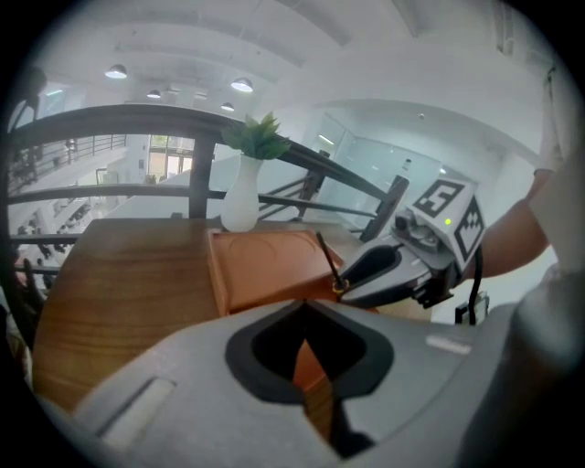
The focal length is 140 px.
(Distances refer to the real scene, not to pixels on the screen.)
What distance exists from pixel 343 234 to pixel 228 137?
2.020 ft

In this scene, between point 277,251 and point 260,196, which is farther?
point 260,196

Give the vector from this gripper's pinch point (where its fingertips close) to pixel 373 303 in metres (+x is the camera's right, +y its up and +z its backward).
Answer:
(0.071, -0.023, -0.020)

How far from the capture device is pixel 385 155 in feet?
10.249

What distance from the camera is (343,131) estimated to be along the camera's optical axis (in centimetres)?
347.6

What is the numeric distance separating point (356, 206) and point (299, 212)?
2040 mm

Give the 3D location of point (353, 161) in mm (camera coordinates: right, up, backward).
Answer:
(1646, 2229, -3854)

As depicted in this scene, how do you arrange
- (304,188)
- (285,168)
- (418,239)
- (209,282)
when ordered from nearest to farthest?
(418,239) < (209,282) < (285,168) < (304,188)

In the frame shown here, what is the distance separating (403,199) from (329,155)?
2.199 metres

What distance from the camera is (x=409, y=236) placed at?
0.139 metres

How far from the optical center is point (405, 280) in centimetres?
11.3

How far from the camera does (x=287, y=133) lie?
3.314 meters

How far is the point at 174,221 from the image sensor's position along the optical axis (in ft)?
0.989

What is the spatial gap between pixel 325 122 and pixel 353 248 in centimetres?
396.5

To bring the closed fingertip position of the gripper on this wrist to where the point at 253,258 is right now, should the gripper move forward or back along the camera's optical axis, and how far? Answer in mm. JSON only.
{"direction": "forward", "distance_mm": 113}

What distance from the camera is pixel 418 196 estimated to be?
2645 millimetres

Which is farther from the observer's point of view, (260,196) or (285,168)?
(285,168)

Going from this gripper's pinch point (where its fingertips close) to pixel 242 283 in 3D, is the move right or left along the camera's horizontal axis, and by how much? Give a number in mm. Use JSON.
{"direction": "left", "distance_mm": 86}

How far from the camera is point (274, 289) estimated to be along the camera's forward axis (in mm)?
193

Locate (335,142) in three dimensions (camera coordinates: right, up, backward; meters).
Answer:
(1.045, 2.731, -3.646)

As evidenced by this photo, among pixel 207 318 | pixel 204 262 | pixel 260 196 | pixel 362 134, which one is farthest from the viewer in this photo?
pixel 362 134

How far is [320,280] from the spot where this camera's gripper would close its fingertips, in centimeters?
16.1

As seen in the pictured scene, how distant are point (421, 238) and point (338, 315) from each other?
0.123 m

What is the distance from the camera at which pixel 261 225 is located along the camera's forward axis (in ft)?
1.487

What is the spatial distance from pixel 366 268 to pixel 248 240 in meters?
0.207

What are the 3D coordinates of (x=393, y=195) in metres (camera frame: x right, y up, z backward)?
(1.079, 0.441, -1.396)
